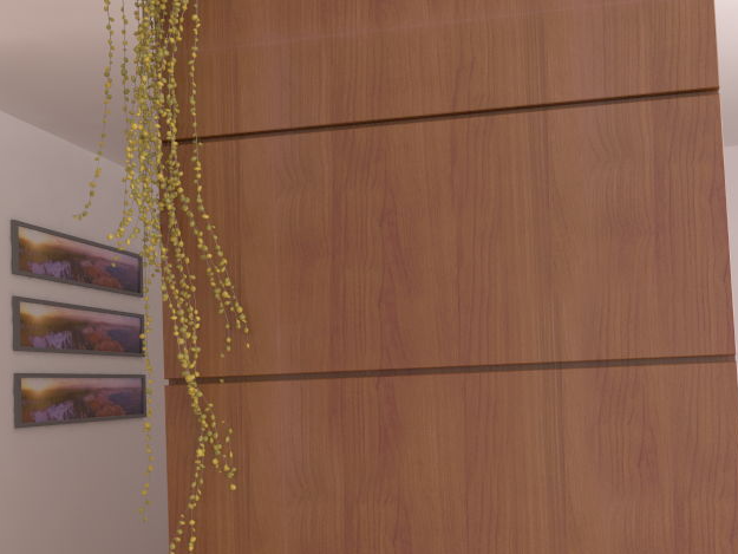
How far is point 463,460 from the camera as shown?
1.61 metres

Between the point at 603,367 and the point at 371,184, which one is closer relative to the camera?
the point at 603,367

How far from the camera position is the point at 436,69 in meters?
1.68

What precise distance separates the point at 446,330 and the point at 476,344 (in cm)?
5

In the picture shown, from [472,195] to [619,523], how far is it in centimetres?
55

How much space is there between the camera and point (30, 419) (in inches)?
189

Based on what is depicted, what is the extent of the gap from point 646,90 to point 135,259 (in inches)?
189

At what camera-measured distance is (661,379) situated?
1.56 meters

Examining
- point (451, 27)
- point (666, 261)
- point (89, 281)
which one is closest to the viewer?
point (666, 261)

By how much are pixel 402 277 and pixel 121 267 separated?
4449 millimetres

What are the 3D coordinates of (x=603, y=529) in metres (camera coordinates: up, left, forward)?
(-0.38, -0.35, 1.56)

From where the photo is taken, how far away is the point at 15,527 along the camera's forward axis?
4627 millimetres

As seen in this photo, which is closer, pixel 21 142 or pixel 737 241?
pixel 21 142

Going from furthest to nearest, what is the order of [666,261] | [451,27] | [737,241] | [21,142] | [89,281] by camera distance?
[737,241] > [89,281] > [21,142] > [451,27] > [666,261]

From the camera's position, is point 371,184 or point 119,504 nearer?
point 371,184

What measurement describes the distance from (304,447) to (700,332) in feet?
2.08

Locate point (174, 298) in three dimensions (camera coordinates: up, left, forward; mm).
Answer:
(-35, 323, 1733)

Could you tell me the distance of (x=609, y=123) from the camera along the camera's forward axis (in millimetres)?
1612

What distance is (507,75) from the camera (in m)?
1.65

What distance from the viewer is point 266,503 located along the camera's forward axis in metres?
1.67

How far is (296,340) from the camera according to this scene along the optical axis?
168 centimetres

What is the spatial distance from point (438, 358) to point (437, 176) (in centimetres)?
29

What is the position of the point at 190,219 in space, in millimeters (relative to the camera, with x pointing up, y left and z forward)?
(92, 285, 1678)
